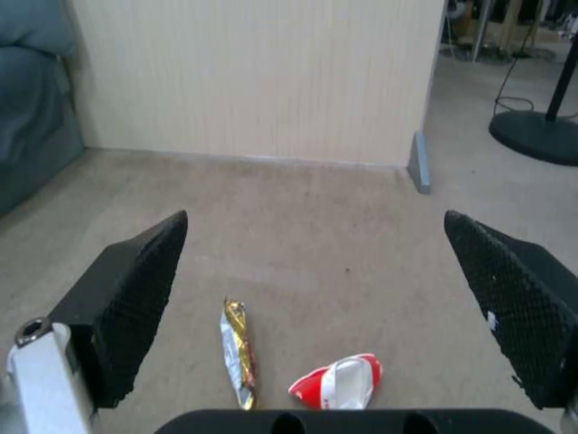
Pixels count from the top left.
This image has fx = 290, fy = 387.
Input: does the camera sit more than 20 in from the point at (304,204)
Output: Yes.
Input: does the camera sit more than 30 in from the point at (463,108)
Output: Yes.
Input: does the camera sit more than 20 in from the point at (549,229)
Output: Yes.
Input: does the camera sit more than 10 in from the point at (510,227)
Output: Yes.
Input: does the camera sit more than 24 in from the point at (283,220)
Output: Yes.
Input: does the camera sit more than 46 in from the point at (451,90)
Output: Yes.
